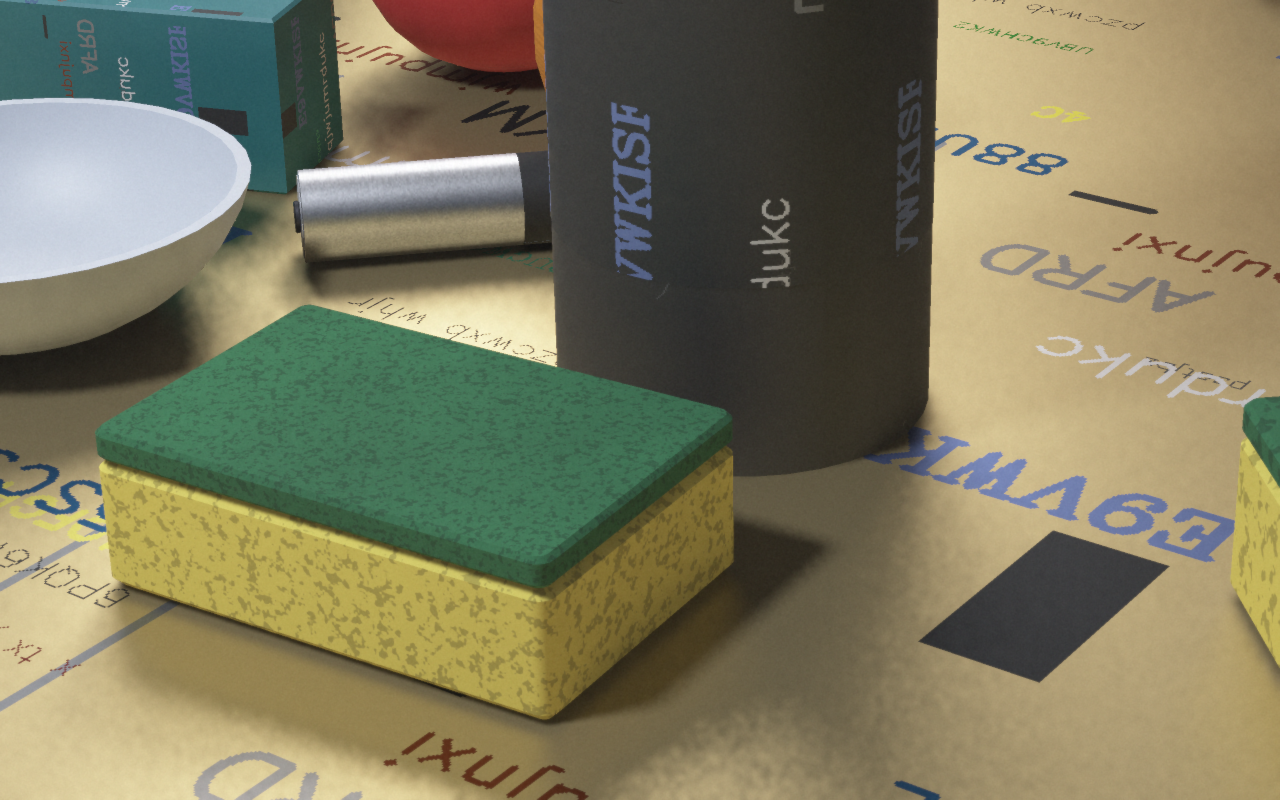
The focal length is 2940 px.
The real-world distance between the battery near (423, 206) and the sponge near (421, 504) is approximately 7 inches.
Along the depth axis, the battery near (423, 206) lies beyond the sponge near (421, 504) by 6 inches.
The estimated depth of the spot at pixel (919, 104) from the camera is 22 inches.
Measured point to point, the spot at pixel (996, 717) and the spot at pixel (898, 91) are 5 inches apart.
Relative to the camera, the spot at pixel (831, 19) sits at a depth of 21 inches.
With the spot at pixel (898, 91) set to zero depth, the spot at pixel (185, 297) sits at 4 inches.
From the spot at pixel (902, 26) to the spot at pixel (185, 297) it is 7 inches.
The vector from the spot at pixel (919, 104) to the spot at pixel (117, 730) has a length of 7 inches.
